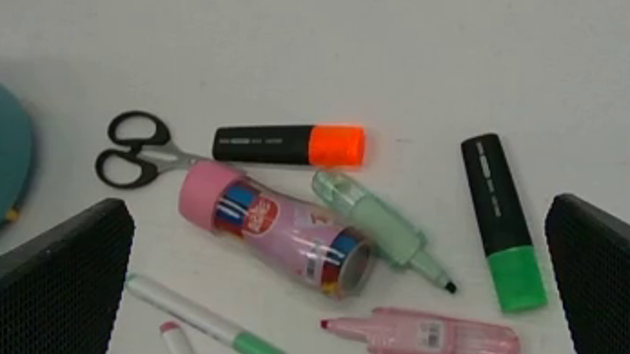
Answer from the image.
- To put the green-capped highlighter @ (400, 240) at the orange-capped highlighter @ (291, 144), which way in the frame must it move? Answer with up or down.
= up
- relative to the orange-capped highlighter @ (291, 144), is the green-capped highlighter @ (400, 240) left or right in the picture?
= right
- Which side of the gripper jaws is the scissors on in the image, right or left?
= left
